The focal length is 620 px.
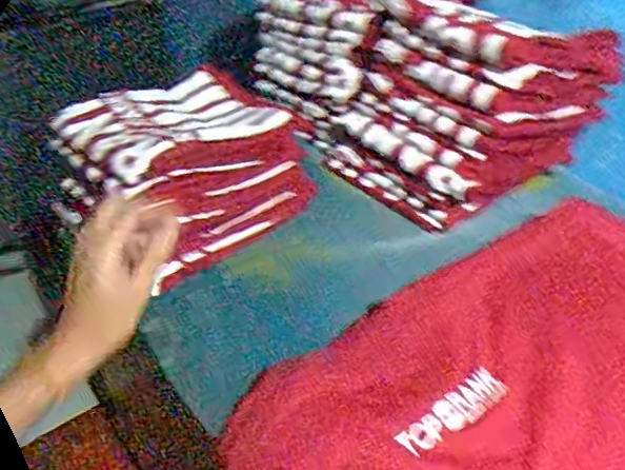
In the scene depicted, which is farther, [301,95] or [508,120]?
[301,95]

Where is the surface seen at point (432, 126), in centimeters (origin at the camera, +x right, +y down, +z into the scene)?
(15.1, -13.6, 77.6)

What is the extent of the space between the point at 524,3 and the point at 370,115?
266 mm

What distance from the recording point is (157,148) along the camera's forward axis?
0.662 metres

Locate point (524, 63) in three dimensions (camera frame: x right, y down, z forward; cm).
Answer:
(23.8, -19.2, 69.4)

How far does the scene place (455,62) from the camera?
27.60 inches

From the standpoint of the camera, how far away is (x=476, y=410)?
1.933 feet

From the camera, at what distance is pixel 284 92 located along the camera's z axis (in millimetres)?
900

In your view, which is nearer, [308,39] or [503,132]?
[503,132]

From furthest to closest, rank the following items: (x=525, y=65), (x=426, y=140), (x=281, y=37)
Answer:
(x=281, y=37) → (x=426, y=140) → (x=525, y=65)

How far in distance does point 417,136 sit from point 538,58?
168 millimetres

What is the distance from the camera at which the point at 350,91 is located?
0.869 m

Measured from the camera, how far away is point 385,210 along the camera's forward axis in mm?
857

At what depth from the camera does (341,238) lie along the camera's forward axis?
2.760 ft

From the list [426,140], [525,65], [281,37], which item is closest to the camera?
[525,65]

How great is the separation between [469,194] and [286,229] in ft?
0.784

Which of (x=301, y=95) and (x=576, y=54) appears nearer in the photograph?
(x=576, y=54)

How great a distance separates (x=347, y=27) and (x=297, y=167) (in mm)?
198

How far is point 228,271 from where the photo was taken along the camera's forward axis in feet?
2.555

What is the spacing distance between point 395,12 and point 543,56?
19.4cm

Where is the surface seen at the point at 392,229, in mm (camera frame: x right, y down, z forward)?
(111, -8, 850)

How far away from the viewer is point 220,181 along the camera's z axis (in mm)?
727

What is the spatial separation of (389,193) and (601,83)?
11.64 inches
